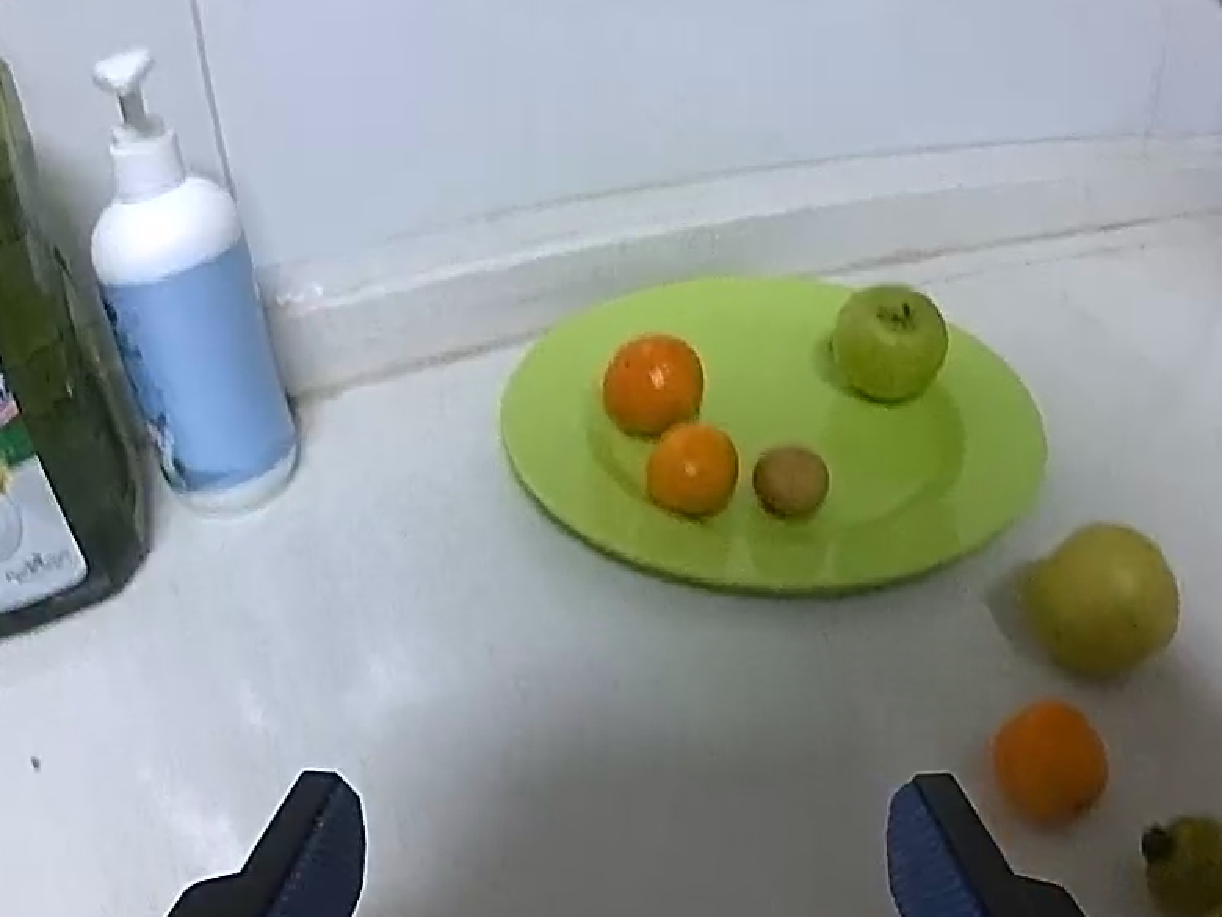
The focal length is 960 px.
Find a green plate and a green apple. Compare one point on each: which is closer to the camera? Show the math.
Green plate: at (889, 558), depth ≈ 31.7 cm
Green apple: at (892, 344), depth ≈ 38.0 cm
Comparison: 31.7 < 38.0
Closer: green plate
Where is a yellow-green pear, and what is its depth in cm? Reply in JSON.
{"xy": [1103, 598], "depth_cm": 26.8}
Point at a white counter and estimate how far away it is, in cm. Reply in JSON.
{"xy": [481, 670], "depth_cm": 30.9}
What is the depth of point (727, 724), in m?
0.288
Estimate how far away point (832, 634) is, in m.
0.314
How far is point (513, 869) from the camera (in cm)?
25.2
